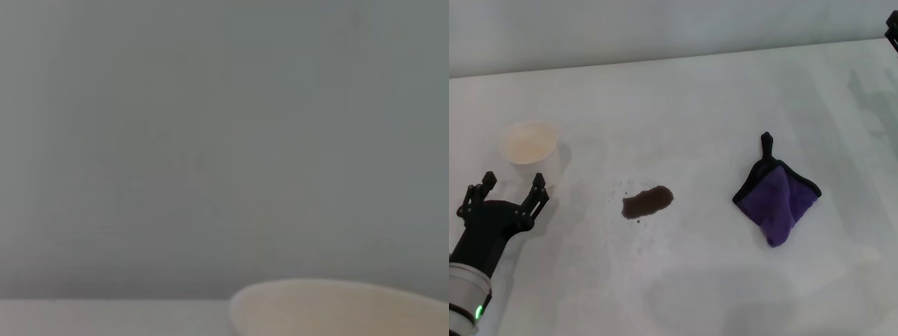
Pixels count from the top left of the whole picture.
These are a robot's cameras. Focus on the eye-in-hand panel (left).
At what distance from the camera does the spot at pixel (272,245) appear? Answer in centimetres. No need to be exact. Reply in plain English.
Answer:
The camera depth at the spot at pixel (272,245) is 47 centimetres.
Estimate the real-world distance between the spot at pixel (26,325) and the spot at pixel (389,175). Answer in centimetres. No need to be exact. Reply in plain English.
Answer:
The spot at pixel (26,325) and the spot at pixel (389,175) sit about 21 centimetres from each other.
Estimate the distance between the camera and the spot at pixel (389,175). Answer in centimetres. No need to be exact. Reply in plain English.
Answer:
The spot at pixel (389,175) has a depth from the camera of 48 centimetres.
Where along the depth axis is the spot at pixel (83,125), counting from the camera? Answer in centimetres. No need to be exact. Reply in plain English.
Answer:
From where the picture was taken, the spot at pixel (83,125) is about 42 centimetres away.
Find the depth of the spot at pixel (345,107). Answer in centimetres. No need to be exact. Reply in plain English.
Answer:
From the viewpoint of this photo, the spot at pixel (345,107) is 46 centimetres away.
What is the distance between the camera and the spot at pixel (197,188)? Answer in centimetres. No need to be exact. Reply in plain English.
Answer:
Along the camera's viewing axis, the spot at pixel (197,188) is 45 centimetres out.
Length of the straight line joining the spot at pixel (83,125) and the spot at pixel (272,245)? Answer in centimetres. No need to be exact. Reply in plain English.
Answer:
The spot at pixel (83,125) and the spot at pixel (272,245) are 13 centimetres apart.
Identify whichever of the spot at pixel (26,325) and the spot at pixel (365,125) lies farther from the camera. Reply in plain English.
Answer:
Checking the spot at pixel (26,325) against the spot at pixel (365,125), the farther from the camera turns out to be the spot at pixel (365,125).
